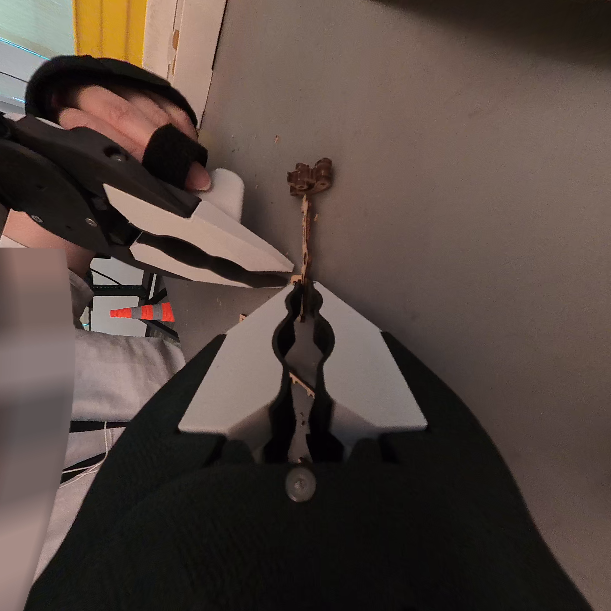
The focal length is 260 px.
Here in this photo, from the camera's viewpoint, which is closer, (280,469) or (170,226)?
(280,469)

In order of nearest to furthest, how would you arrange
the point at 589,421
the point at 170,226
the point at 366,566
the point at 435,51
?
the point at 366,566 → the point at 589,421 → the point at 435,51 → the point at 170,226

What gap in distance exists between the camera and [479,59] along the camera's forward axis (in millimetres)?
90

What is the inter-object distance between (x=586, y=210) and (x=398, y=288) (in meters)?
0.060

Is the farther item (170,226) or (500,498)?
(170,226)

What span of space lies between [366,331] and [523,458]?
6.4 cm

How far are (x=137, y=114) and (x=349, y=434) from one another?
192mm

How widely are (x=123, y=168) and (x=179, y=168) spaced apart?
0.029 m

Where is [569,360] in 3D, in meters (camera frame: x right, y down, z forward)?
(0.078, 0.016, 0.076)

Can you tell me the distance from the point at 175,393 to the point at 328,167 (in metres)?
0.126

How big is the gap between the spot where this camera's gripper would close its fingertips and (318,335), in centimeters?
5.0

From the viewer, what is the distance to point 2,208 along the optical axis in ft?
0.463

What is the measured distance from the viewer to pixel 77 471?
0.280m

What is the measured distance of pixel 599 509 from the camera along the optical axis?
72 millimetres

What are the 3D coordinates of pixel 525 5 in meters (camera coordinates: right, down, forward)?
(0.069, -0.094, 0.080)

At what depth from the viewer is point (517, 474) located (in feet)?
0.281

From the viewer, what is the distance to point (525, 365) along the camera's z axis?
83 millimetres

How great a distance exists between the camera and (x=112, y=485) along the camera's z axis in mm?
54

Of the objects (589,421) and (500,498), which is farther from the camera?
(589,421)

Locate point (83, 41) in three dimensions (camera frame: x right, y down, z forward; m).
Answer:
(-0.275, -0.326, 0.317)

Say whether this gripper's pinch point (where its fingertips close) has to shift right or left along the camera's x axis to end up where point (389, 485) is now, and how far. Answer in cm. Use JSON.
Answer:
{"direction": "right", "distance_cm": 1.8}

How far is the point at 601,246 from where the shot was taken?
0.231ft

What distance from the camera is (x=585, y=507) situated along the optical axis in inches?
2.91

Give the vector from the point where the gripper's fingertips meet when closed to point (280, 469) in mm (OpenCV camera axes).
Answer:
(-4, 47, -101)

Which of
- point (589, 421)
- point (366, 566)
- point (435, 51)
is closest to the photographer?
point (366, 566)

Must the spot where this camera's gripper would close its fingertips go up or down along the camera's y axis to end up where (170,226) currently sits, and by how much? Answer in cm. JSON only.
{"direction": "up", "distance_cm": 2.9}

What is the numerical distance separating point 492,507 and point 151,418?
7.9 cm
